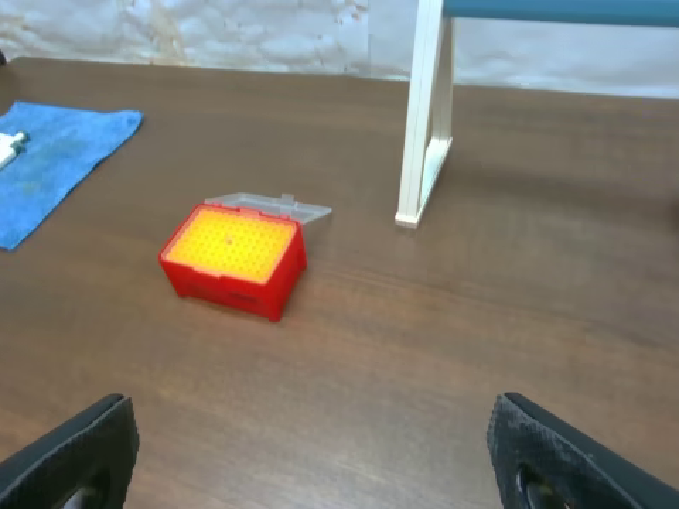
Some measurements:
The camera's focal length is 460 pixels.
Q1. Which is closer to where the photo was taken from, the tip box near column 232, row 260 or the cloth near column 47, row 178?
A1. The tip box is closer.

Q2. depth of pixel column 126, row 45
A2. Maybe 87.3 cm.

Q3. How far is pixel column 225, row 422 from where the picture was taken?
A3. Its depth is about 38.8 cm.

Q4. How far away from the viewer does pixel column 287, row 48 sit?
A4. 77.5 cm or so.

Q5. Estimate how far from the lens pixel column 270, row 457 is.
A5. Estimated at 36.6 cm.

Q6. Which is the far one, pixel column 484, row 474 or pixel column 195, row 293?
A6. Pixel column 195, row 293 is the farther one.

Q7. how far between the tip box near column 232, row 260 and the cloth near column 47, row 178
A7. Estimated: 40.4 cm.

Q8. So how far away from us is pixel column 236, row 108 in this picture?
A8. 73.9 cm from the camera.

